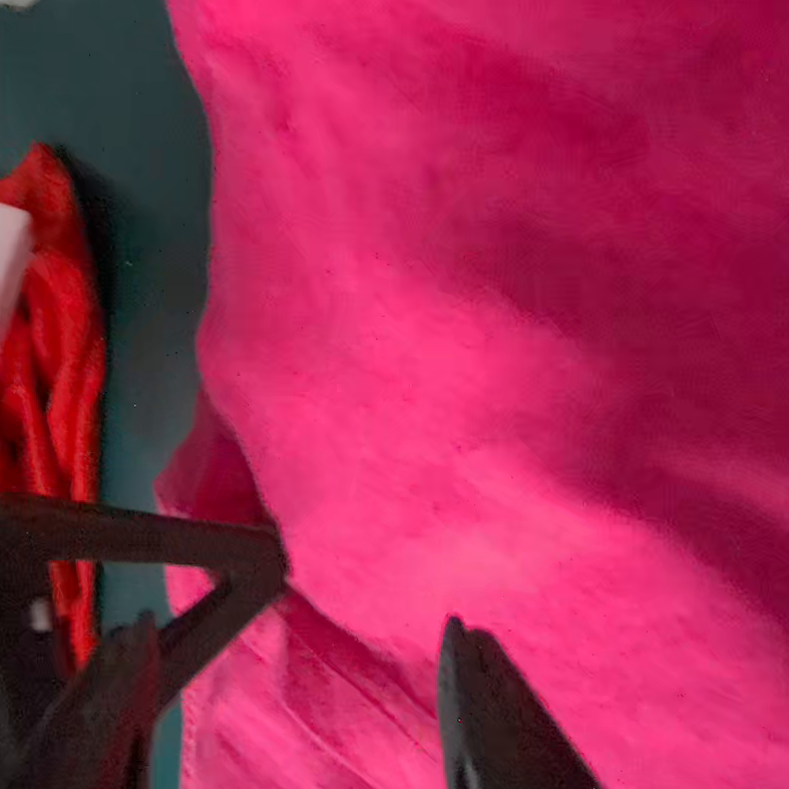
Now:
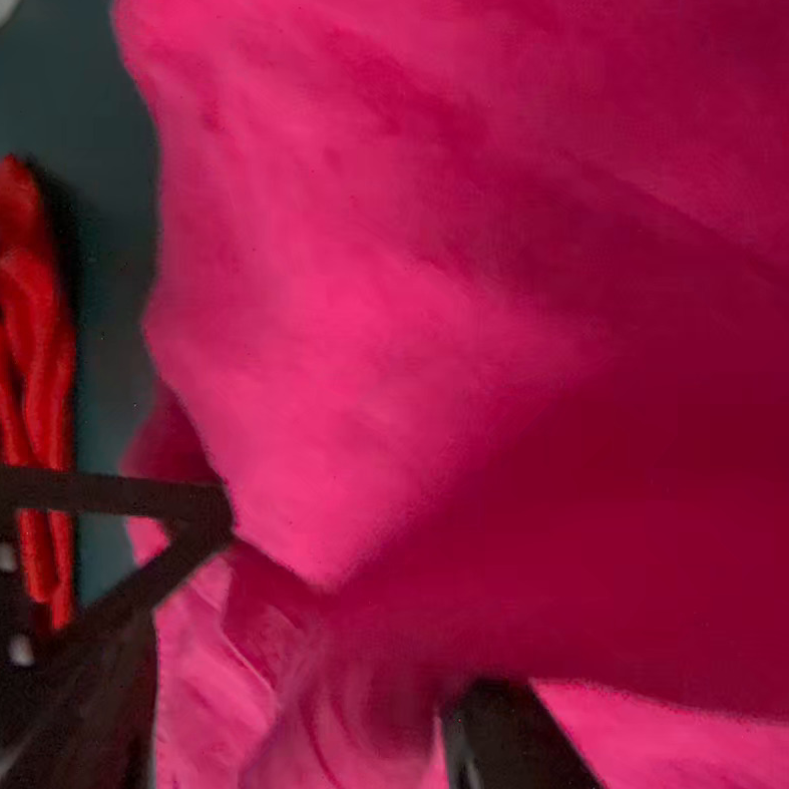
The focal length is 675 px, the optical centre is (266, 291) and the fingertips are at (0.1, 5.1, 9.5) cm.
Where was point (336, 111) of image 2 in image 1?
[436, 119]
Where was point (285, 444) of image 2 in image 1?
[350, 491]
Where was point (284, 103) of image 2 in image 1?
[371, 107]
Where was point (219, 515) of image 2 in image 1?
[272, 564]
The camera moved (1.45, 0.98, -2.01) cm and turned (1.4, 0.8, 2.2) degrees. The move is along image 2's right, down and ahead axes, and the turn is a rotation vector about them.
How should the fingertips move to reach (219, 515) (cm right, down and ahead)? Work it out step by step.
Match in image 1: (272, 564)
Lens distortion: small
Without the rotation = (272, 564) rotated by (-1.4, -0.8, -2.2) degrees = (273, 583)
Shift in y = 583 - 515 = 68 px
Pixels from centre = 583 - 291 = 292 px
Depth = (focal length * move down - pixels from centre * move ahead) / shift = (675 * 0.98 - 292 * (-2.01)) / 68 = (661.5 - (-586.92)) / 68 = 1248.42 / 68 = 18.4 cm
Right of the camera: about -1.3 cm
Down from the camera: about 5.7 cm
From the fingertips = (right, down, depth) - fingertips = (-1.3, 5.7, 18.4) - (0.1, 5.1, 9.5) = (-1.4, 0.6, 8.9) cm
Between the fingers? no
